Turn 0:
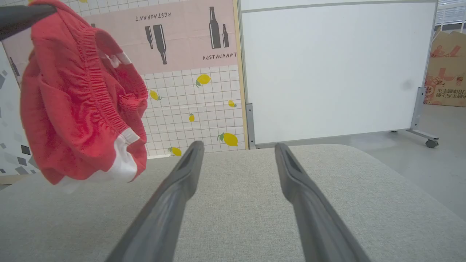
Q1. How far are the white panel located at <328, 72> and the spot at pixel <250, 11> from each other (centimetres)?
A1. 56.4 cm

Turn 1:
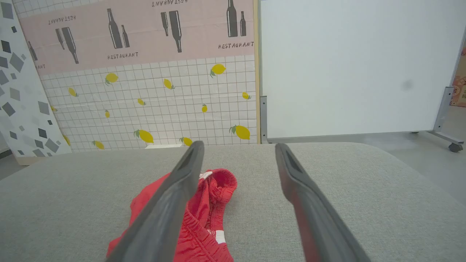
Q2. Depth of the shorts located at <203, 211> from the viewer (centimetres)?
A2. 24.6 cm

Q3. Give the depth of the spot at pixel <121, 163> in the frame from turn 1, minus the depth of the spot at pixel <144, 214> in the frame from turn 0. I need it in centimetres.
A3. 40.0 cm

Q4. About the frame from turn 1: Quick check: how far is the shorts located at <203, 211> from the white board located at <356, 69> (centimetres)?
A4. 113.2 cm

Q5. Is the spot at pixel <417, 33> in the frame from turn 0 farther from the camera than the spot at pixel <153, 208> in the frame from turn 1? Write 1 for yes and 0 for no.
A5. 1

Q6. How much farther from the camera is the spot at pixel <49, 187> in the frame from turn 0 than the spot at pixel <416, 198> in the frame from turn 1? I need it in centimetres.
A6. 16.4 cm

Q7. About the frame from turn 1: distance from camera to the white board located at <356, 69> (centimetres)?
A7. 98.5 cm

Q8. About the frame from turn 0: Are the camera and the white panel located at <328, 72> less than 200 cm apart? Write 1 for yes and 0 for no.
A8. 1

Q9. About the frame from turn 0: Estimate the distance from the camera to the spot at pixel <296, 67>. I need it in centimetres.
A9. 104.5 cm

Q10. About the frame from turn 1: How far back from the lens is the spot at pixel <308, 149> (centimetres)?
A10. 45.9 cm

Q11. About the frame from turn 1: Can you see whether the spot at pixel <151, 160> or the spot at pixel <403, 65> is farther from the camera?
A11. the spot at pixel <403, 65>

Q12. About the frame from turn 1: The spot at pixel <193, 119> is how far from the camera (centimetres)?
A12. 102.5 cm

